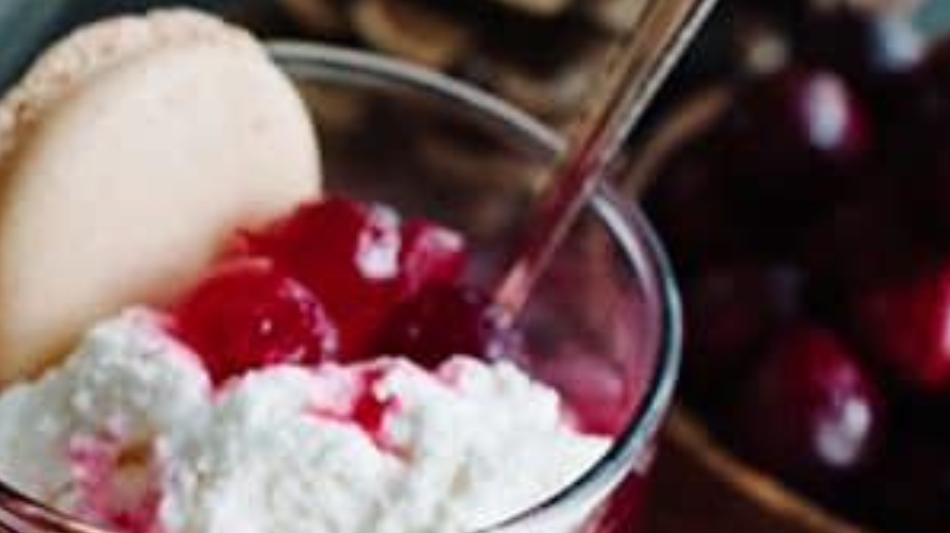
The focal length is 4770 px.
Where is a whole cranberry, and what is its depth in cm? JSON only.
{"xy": [253, 320], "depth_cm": 46.0}
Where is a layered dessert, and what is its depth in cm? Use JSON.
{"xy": [288, 531], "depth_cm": 44.7}
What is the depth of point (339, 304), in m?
0.469
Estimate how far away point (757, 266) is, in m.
0.530
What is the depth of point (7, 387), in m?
0.466
